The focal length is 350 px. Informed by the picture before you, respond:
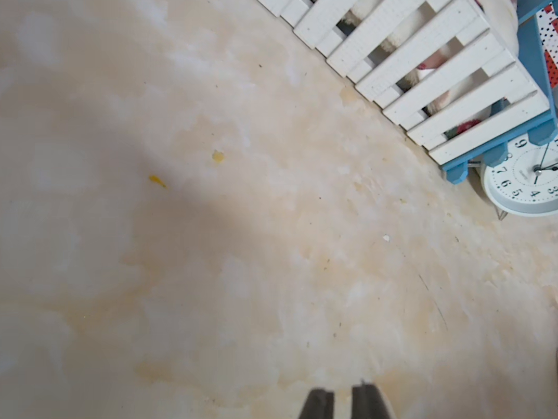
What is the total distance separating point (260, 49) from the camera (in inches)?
9.41

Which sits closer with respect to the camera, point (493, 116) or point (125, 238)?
point (125, 238)

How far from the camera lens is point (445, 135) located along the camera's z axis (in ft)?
0.967

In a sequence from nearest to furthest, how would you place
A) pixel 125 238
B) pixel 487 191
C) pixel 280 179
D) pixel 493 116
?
pixel 125 238, pixel 280 179, pixel 493 116, pixel 487 191

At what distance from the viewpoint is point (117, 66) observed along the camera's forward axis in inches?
7.28

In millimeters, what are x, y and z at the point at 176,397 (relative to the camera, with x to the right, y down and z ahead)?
(-40, 72, 154)

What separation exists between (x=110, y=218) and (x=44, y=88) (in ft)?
0.187

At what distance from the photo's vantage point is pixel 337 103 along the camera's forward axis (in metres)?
0.267

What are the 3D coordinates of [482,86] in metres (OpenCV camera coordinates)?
(0.153, -0.087, 0.242)

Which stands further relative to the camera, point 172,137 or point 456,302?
point 456,302

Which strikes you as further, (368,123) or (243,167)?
(368,123)

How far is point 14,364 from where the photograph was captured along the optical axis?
134mm

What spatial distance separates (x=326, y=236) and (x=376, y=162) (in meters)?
0.086

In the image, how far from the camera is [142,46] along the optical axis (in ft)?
0.639

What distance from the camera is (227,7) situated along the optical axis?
234 mm

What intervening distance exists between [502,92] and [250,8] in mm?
192

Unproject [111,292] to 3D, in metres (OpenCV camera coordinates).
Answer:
(-0.065, 0.031, 0.154)

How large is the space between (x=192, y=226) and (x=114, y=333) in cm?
5.2

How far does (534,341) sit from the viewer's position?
32.7 centimetres

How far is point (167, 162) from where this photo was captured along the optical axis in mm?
183

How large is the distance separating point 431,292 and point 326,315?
4.27 inches

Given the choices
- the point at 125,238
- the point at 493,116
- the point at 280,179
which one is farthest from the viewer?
the point at 493,116

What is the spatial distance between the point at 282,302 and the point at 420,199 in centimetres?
16.6
